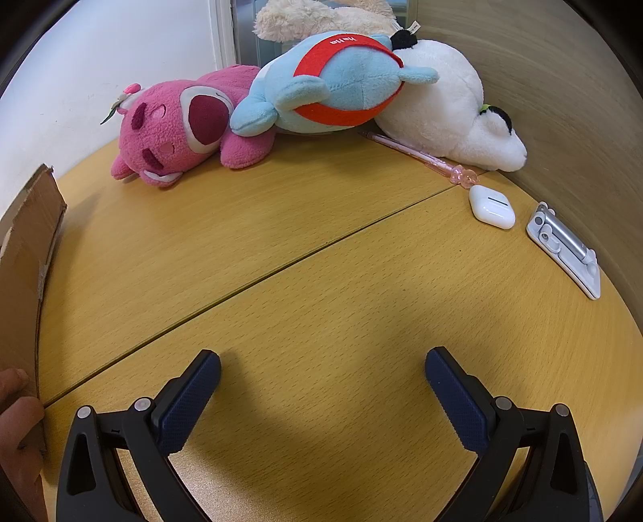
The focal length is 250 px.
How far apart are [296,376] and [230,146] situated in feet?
0.713

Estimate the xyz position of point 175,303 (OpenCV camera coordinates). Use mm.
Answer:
(-101, 18, 150)

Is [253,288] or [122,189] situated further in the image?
[122,189]

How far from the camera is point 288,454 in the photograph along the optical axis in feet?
0.320

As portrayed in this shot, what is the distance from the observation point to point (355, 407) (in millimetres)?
113

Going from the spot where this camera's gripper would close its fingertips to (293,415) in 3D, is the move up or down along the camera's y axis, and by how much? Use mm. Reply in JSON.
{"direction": "down", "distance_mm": 32}

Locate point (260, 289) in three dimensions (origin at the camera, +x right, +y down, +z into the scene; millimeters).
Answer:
(-39, 7, 155)

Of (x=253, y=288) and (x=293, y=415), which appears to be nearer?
(x=293, y=415)

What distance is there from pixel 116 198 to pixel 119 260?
15.0 centimetres

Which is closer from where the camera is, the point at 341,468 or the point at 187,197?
the point at 341,468

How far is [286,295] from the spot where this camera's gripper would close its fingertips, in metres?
0.041

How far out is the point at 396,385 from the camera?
0.118 meters

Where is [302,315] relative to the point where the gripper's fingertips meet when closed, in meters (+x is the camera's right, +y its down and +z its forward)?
(-0.012, -0.015, 0.015)

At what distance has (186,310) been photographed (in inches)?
5.76

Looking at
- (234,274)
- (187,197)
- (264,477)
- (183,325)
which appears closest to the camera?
(264,477)

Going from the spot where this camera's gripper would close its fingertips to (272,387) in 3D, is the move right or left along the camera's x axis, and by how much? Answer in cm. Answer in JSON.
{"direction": "left", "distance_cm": 2.7}

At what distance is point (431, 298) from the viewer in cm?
14.8

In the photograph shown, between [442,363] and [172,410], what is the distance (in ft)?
0.352

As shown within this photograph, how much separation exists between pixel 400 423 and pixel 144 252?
9.17 inches

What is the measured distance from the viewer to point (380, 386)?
0.118 m

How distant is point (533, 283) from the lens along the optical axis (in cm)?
15.1

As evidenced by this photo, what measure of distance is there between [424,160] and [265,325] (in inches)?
9.51

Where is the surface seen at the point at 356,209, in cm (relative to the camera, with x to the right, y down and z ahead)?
(2.9, -5.7, 19.8)

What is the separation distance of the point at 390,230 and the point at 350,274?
2.09 inches

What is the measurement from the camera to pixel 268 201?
0.206m

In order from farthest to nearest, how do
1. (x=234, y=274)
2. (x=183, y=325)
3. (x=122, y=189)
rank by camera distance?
(x=122, y=189) → (x=234, y=274) → (x=183, y=325)

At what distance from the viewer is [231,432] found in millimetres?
103
